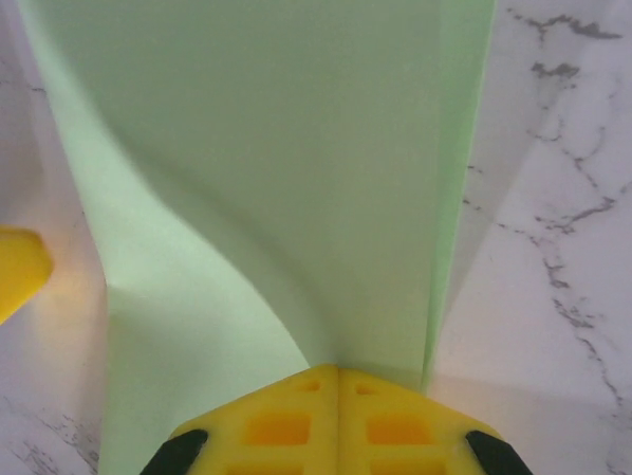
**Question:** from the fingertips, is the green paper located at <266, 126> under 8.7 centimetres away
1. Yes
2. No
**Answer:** 1

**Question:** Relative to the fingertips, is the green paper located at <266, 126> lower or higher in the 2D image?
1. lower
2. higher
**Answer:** 2

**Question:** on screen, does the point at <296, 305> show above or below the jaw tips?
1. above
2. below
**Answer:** 1

